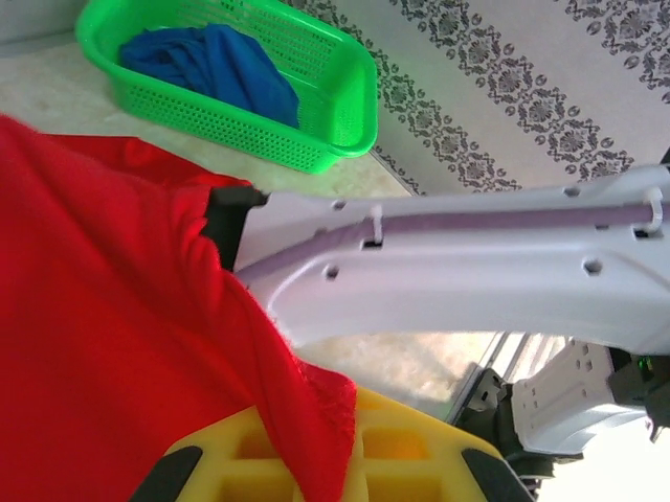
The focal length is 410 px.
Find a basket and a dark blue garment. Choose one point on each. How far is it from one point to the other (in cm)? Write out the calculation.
Basket: at (329, 68), depth ≈ 68.1 cm
Dark blue garment: at (215, 62), depth ≈ 53.3 cm
Offset across the image ≈ 16.0 cm
Depth offset = 68.1 - 53.3 = 14.8 cm
Distance = sqrt(offset across the image^2 + depth offset^2) = sqrt(16.0^2 + 14.8^2) = 21.8 cm
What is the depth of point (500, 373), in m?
0.584
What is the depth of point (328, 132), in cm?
66.5
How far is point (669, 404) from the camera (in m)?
0.182
